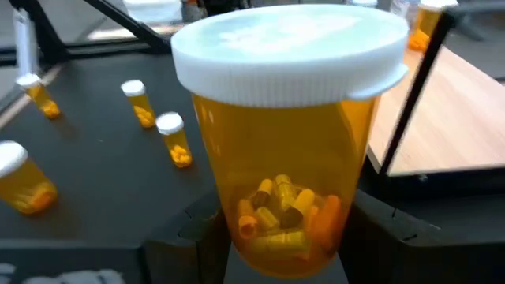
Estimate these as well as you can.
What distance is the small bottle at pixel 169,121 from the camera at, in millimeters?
Roughly 272 millimeters.
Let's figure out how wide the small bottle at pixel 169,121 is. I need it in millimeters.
Roughly 23 millimeters.
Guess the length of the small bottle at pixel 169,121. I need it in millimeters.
Roughly 67 millimeters.
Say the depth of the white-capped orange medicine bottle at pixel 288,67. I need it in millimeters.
Roughly 39 millimeters.
